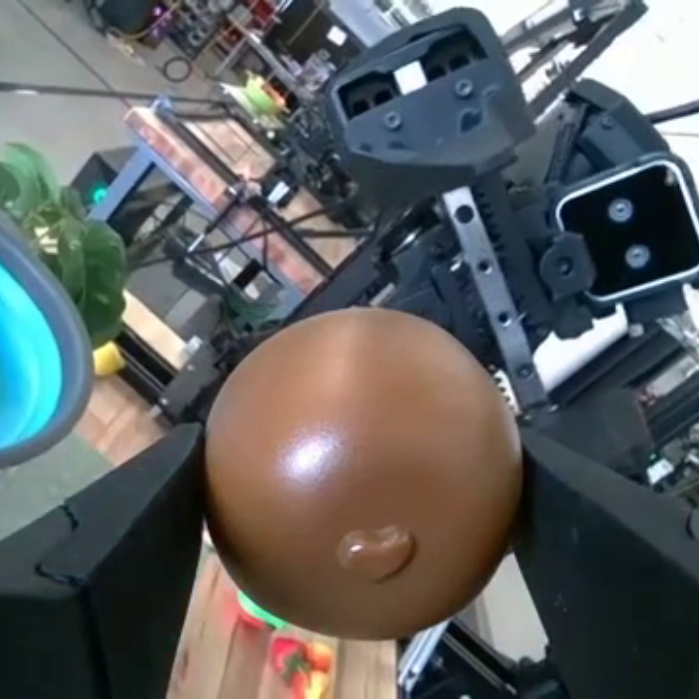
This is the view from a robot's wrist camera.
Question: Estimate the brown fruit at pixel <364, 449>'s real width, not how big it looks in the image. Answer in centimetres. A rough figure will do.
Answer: 4 cm

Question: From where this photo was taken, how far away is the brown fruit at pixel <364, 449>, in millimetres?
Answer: 83 mm

